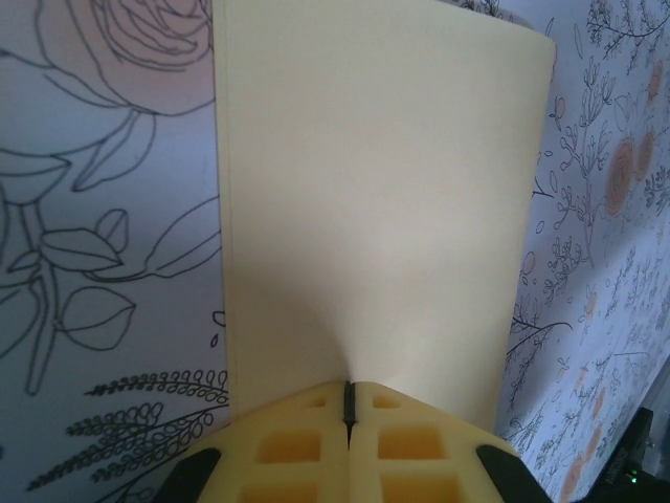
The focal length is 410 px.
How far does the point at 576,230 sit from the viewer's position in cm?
17.6

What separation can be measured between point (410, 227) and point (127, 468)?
7.2 cm

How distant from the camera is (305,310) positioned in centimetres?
8.1

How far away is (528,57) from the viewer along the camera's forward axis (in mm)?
115

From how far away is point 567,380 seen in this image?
8.48 inches

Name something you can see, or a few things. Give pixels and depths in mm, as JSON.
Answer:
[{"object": "paper", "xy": [377, 189], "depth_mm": 87}]

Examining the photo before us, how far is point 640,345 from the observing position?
33.4 cm

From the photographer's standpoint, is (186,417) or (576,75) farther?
(576,75)

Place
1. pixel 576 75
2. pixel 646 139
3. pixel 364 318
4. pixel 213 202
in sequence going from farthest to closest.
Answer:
pixel 646 139, pixel 576 75, pixel 364 318, pixel 213 202

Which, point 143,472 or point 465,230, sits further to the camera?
point 465,230

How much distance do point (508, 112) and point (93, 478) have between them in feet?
0.406

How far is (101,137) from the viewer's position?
0.052 meters

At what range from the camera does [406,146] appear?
0.295 ft

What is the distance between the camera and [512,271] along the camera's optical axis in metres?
0.139

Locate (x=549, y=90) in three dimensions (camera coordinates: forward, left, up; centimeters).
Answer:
(13.0, -6.8, 5.2)

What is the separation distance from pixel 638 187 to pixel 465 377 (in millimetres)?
178

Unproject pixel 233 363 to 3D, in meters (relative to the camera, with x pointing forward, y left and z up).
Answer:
(0.073, 0.019, -0.020)

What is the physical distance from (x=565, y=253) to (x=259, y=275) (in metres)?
0.150
